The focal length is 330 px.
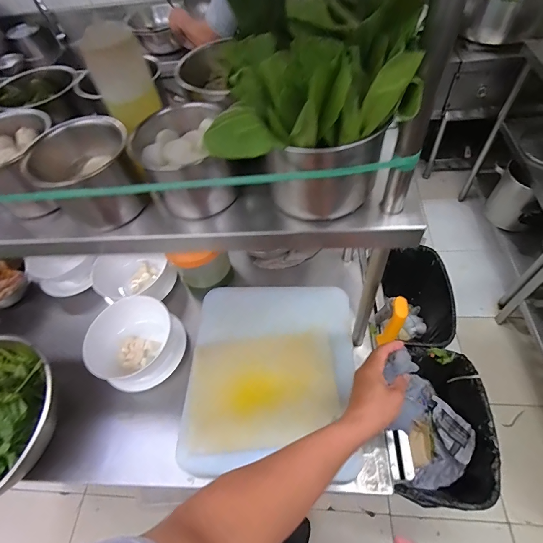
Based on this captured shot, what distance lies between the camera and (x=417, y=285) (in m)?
1.47

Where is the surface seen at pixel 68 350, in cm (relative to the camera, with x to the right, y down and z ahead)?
(-50.6, 19.8, 83.4)

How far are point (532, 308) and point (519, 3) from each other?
1.38m

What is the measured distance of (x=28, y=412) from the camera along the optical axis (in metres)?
0.62

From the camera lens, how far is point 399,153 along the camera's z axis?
338 millimetres

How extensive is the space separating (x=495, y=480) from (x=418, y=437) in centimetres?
25.6

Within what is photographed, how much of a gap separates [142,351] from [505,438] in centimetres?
149.0

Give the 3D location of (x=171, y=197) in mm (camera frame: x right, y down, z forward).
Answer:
(-127, -94, 422)

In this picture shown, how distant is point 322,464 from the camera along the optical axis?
448mm

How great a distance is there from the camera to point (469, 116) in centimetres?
190.8

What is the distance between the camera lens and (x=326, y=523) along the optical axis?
4.139ft

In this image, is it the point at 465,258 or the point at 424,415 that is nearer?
the point at 424,415

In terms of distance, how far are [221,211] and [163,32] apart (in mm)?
1981

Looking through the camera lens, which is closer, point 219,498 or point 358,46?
point 358,46

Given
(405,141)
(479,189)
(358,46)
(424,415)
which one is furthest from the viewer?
(479,189)

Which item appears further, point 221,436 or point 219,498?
point 221,436

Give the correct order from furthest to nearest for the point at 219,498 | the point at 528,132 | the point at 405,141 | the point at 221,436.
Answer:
the point at 528,132
the point at 221,436
the point at 219,498
the point at 405,141

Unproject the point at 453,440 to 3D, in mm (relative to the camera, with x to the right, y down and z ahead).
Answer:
(563, 523, 1036)

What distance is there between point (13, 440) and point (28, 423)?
0.105ft

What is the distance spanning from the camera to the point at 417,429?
3.651 feet

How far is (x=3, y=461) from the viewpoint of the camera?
0.60 m

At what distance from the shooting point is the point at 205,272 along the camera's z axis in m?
0.82

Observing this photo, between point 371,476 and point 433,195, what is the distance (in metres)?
2.15
